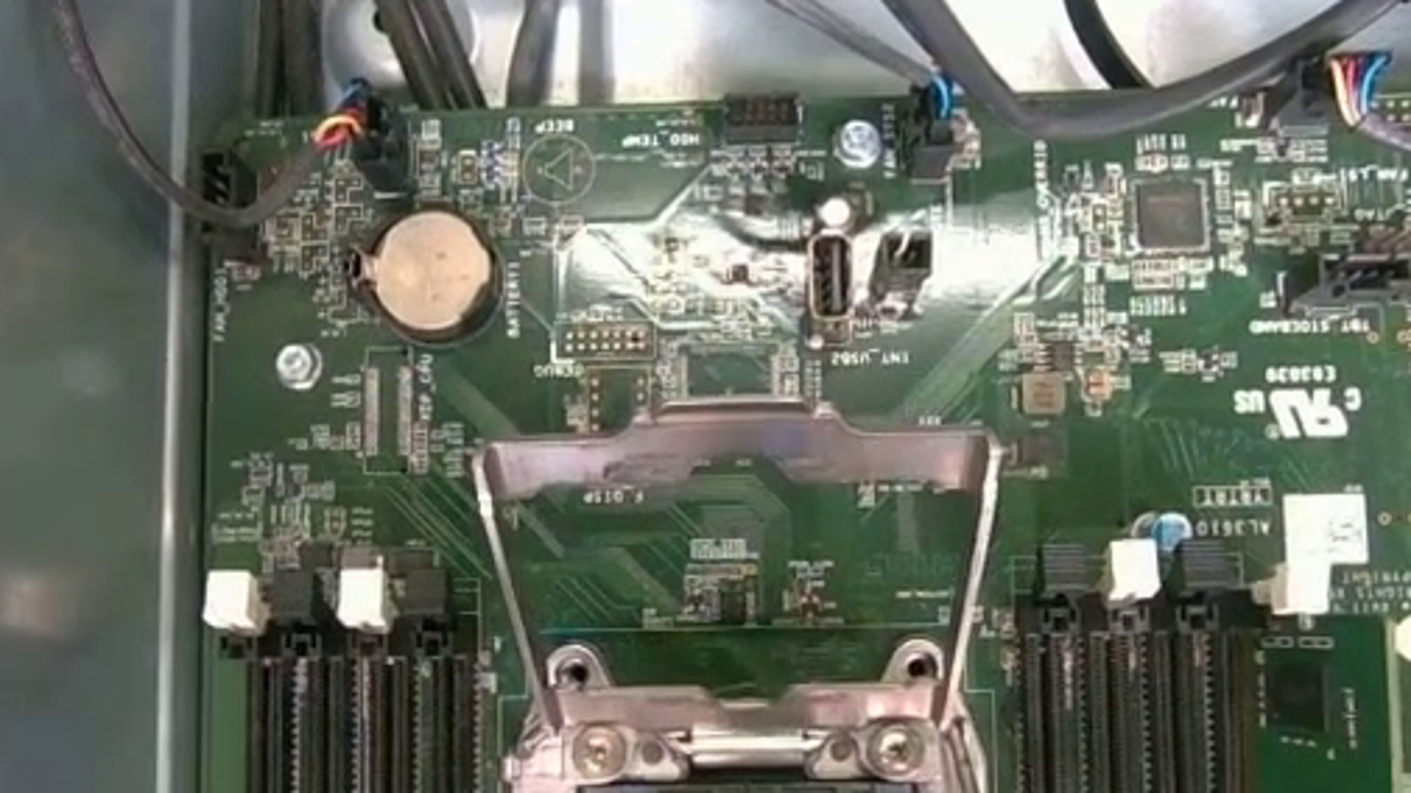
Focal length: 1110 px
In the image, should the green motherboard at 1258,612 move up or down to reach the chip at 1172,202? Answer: up
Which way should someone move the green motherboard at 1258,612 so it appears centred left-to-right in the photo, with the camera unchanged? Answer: left
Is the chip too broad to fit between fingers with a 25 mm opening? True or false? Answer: false
